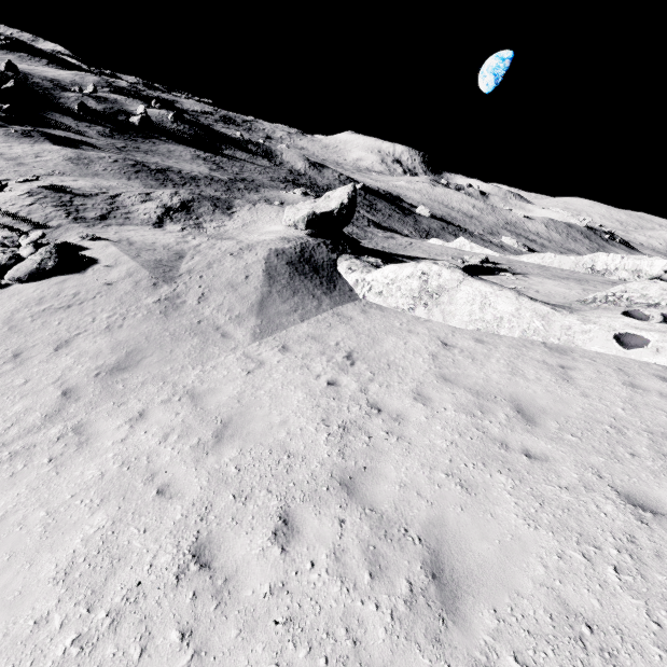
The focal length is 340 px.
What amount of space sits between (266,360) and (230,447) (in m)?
3.51

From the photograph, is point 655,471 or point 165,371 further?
point 165,371

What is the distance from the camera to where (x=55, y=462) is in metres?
6.05

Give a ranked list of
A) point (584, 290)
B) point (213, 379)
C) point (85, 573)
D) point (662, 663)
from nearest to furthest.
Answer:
point (662, 663) < point (85, 573) < point (213, 379) < point (584, 290)

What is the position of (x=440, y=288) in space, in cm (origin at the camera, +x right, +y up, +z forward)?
(384, 165, 1238)

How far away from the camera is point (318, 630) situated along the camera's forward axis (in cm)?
364

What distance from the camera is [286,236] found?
19.3 metres

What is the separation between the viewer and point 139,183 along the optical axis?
35.7 meters

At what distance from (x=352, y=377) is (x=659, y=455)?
579 cm

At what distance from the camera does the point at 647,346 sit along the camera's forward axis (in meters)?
9.44

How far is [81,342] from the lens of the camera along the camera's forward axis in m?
9.49

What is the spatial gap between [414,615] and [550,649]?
1.30 m

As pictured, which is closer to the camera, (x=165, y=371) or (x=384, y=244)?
(x=165, y=371)

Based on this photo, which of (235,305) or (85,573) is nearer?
(85,573)

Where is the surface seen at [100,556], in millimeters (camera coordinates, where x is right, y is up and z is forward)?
(-2973, -2844, 4456)

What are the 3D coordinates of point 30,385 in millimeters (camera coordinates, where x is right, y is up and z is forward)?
(-6959, -1178, 7957)

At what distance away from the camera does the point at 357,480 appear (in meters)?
5.53

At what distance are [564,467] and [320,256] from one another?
13.1m

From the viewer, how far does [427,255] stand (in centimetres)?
3152

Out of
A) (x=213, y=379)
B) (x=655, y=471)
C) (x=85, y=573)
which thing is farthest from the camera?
(x=213, y=379)

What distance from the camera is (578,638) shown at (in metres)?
3.51

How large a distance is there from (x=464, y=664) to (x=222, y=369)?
7473 mm

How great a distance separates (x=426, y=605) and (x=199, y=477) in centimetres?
372
